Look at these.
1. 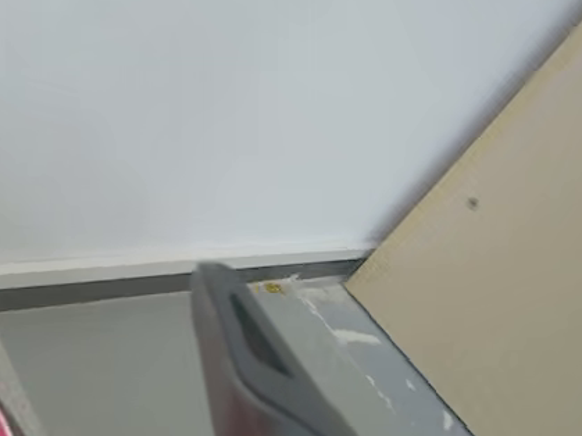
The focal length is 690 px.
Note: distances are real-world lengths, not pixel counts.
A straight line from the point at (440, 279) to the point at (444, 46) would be 310 millimetres long.
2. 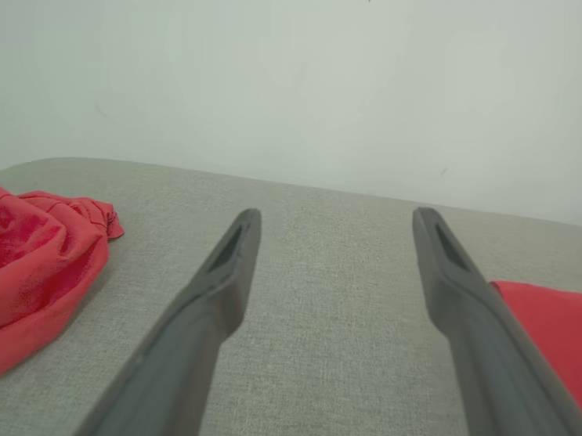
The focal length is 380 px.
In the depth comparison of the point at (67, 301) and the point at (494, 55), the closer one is the point at (67, 301).
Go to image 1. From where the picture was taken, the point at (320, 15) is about 568 millimetres away.
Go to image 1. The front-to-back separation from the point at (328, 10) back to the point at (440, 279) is 341 millimetres.
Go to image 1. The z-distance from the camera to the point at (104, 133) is 530 millimetres.
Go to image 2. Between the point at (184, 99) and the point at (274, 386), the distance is 512 millimetres.
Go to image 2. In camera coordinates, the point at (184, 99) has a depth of 625 millimetres.
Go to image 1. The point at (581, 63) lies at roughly 822 millimetres from the camera.
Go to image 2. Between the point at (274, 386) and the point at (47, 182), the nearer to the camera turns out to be the point at (274, 386).
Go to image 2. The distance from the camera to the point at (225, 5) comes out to 554 millimetres.
